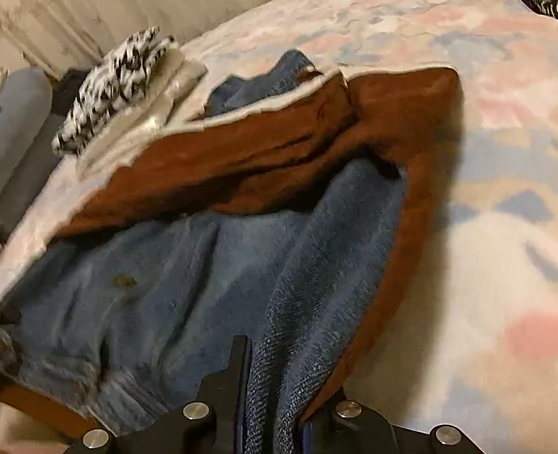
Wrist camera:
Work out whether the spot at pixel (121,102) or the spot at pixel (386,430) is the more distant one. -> the spot at pixel (121,102)
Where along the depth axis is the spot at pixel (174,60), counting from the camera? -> about 30.1 inches
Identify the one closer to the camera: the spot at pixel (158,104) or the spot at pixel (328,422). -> the spot at pixel (328,422)
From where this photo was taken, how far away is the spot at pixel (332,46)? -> about 23.9 inches
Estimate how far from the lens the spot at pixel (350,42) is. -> about 23.2 inches
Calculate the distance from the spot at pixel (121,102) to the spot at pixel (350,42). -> about 19.7 inches
